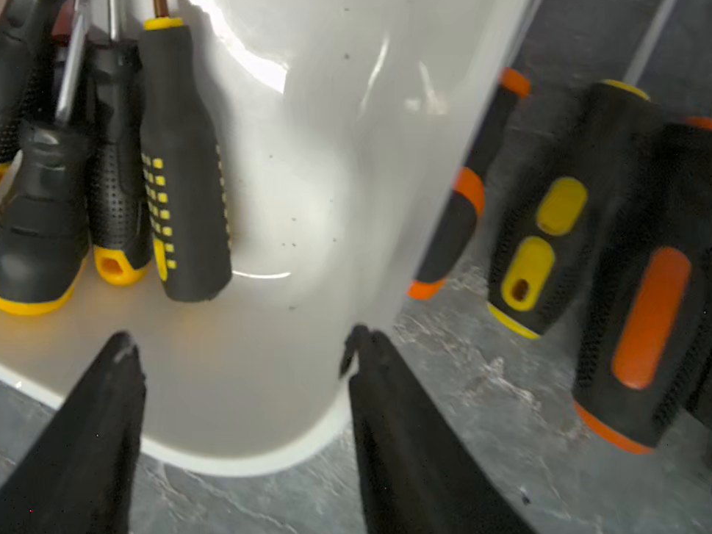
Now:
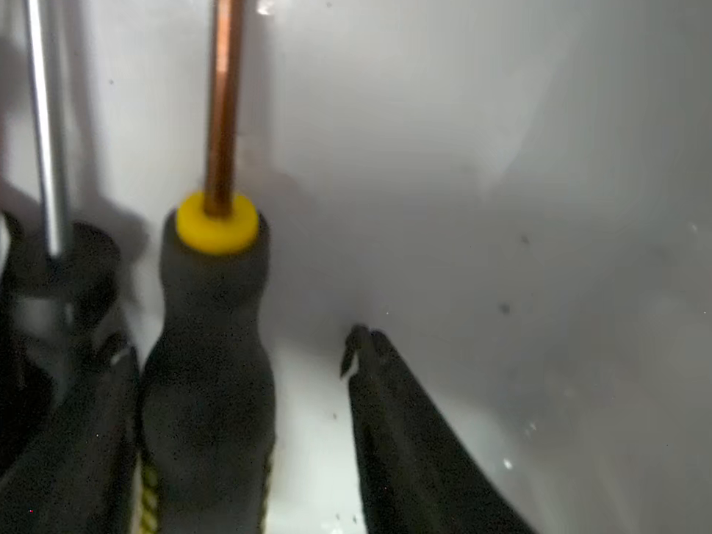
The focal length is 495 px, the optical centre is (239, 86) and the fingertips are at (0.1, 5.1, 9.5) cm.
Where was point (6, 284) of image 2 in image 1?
[89, 48]
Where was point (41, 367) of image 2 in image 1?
[105, 102]
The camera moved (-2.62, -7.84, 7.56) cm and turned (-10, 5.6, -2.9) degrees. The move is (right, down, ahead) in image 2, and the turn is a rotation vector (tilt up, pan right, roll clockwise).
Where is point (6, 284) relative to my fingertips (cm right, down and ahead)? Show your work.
Same point in image 1: (89, 48)
Lens distortion: small
Corrected for the turn = (89, 48) rotated by (10, -5.6, 2.9) degrees = (33, -54)
Shift in y = -54 - 284 = -338 px
Pixels from centre = -54 - 86 = -140 px
Depth = (focal length * move down - pixels from centre * move ahead) / shift = (495 * (-7.84) - (-140) * 7.56) / (-338) = (-3880.8 - (-1058.4)) / (-338) = -2822.4 / (-338) = 8.4 cm
Right of the camera ~ -3.9 cm
Down from the camera ~ 3.1 cm
Offset = (right, down, depth) - fingertips = (-3.9, 3.1, 8.4) - (0.1, 5.1, 9.5) = (-4.0, -2.0, -1.1) cm
Between the fingers? no
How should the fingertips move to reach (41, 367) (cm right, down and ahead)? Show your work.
Same point in image 1: (105, 102)
Lens distortion: small
Corrected for the turn = (105, 102) rotated by (10, -5.6, 2.9) degrees = (51, 6)
Shift in y = 6 - 367 = -361 px
Pixels from centre = 6 - 86 = -80 px
Depth = (focal length * move down - pixels from centre * move ahead) / shift = (495 * (-7.84) - (-80) * 7.56) / (-361) = (-3880.8 - (-604.8)) / (-361) = -3276 / (-361) = 9.1 cm
Right of the camera ~ -3.7 cm
Down from the camera ~ 4.8 cm
Offset = (right, down, depth) - fingertips = (-3.7, 4.8, 9.1) - (0.1, 5.1, 9.5) = (-3.8, -0.3, -0.4) cm
Between the fingers? maybe
